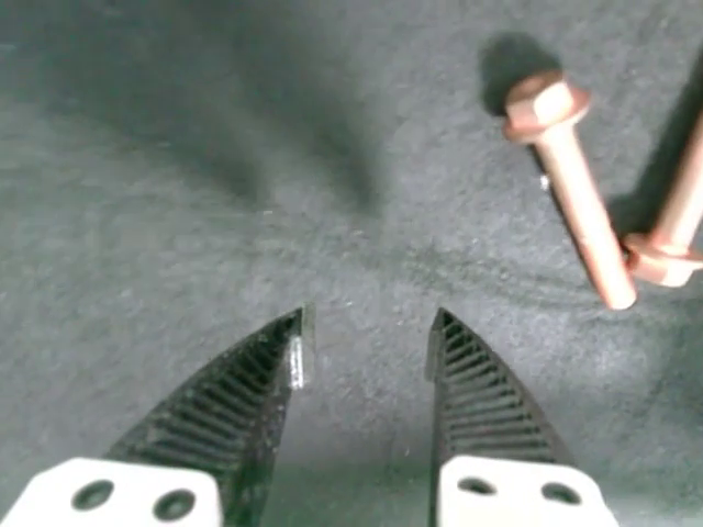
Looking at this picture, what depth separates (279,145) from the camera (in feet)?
0.459

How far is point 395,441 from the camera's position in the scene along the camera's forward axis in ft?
0.626

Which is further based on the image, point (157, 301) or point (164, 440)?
point (157, 301)

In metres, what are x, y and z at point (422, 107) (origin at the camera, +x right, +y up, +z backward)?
(0.022, 0.041, -0.136)

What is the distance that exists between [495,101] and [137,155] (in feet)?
0.329

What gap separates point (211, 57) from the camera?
130mm

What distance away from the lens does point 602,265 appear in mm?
152

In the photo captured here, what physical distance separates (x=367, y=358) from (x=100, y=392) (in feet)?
0.325

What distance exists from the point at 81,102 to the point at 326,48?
68mm

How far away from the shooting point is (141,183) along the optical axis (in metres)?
0.145

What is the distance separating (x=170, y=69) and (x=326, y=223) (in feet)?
0.194

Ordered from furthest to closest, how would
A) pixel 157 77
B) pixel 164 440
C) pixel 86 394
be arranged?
pixel 86 394 > pixel 157 77 > pixel 164 440

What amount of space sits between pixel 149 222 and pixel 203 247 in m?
0.017

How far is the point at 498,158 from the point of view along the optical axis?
0.140 meters

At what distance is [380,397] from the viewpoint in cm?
18.0

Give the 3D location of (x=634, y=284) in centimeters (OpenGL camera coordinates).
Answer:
(9.3, -0.9, -15.9)

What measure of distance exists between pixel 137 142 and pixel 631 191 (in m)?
0.143

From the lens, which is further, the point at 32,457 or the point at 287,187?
the point at 32,457

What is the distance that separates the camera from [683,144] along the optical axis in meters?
0.141

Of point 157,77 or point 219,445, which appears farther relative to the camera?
point 157,77

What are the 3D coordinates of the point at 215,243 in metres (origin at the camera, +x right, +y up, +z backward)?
(-0.039, 0.004, -0.154)

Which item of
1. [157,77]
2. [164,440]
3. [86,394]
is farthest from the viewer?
[86,394]

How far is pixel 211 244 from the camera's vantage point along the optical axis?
15.4 centimetres
